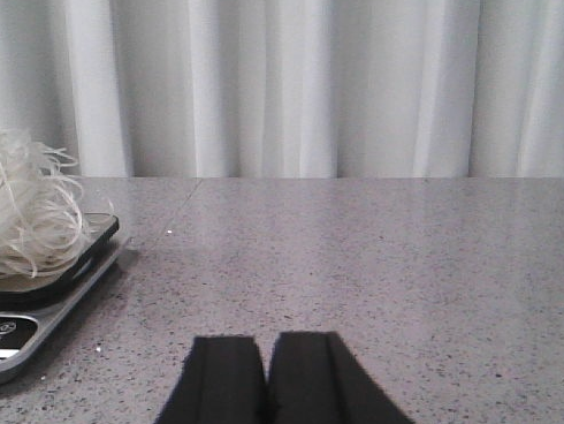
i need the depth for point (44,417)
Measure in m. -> 0.277 m.
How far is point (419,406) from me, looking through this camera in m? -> 0.293 m.
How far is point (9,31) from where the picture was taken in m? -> 0.685 m.
